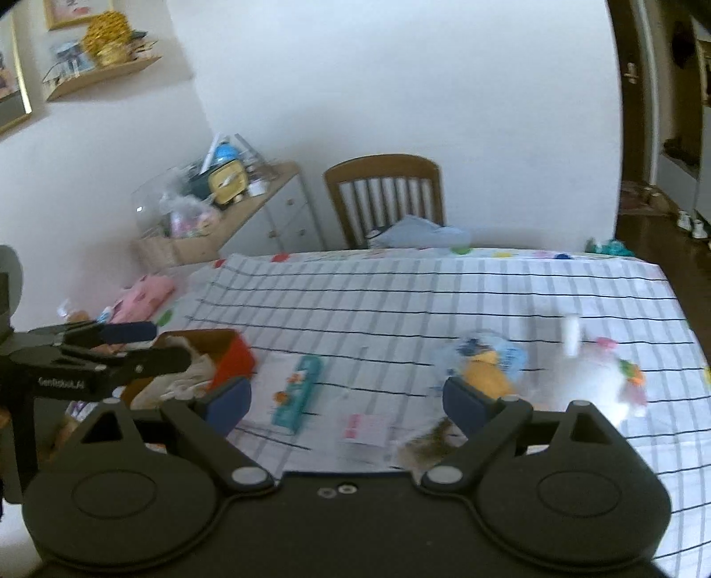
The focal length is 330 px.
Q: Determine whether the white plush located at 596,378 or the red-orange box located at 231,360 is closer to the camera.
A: white plush
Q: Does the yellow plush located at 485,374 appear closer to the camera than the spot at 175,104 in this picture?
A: Yes.
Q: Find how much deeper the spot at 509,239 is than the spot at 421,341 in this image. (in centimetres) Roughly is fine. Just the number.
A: 77
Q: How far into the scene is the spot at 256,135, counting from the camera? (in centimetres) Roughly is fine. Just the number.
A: 120
